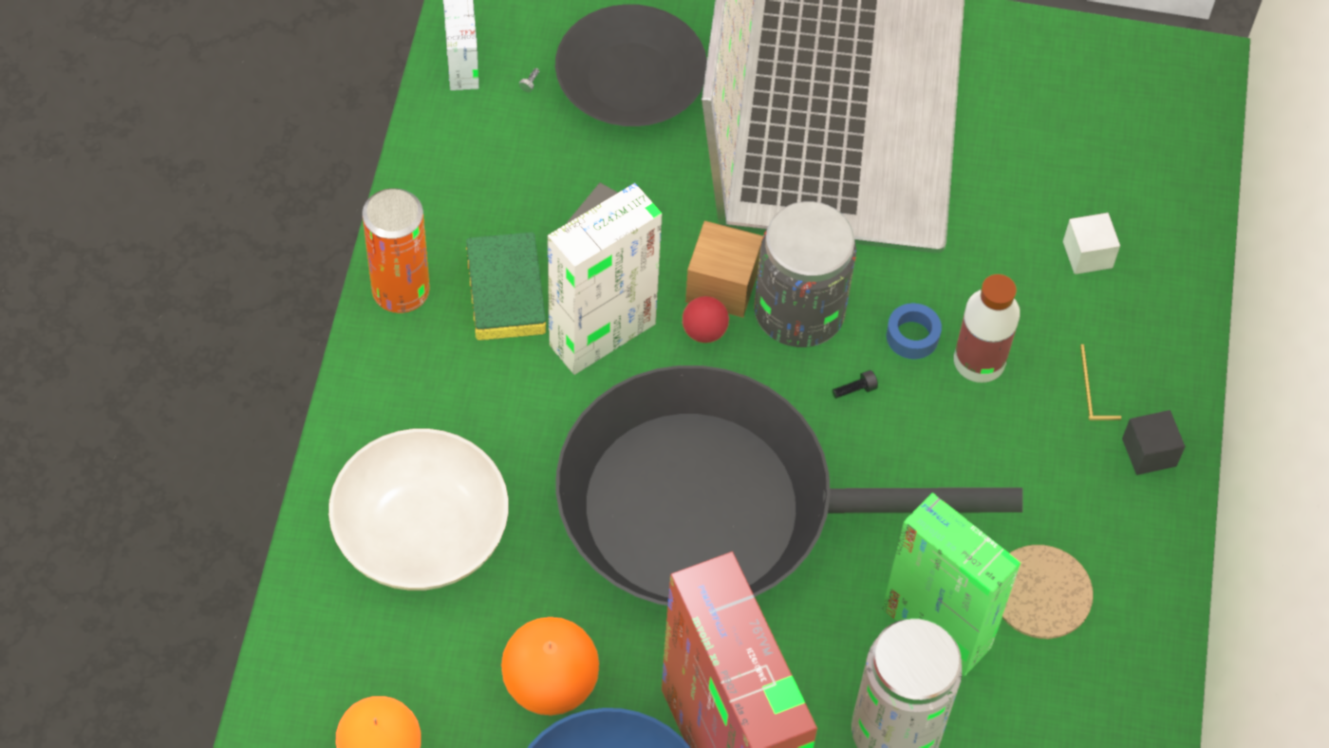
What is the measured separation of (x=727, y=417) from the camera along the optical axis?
7.532ft

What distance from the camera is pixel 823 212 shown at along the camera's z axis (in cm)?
226.8

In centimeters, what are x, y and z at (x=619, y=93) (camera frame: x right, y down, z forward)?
(-4.4, -27.4, 247.8)

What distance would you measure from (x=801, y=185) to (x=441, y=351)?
38.2 cm

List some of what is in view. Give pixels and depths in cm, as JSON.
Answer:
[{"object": "box", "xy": [604, 278], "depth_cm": 221.5}, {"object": "bottle", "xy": [987, 330], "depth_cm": 225.6}]

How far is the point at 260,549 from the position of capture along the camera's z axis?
10.152 feet

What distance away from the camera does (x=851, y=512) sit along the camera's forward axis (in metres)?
2.22

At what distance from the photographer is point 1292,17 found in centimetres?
231.1

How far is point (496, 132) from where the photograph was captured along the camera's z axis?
245.5 centimetres

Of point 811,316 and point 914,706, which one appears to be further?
point 811,316

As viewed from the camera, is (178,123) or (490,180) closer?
(490,180)

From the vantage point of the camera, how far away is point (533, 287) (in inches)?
92.06

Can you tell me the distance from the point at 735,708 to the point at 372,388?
1.831ft

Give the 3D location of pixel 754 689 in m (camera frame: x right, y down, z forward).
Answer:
(0.068, 0.239, 1.924)

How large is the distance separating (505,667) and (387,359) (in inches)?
13.85

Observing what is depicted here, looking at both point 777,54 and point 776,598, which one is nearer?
point 776,598

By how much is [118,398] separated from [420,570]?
3.613ft

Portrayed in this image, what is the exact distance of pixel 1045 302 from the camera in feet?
7.80
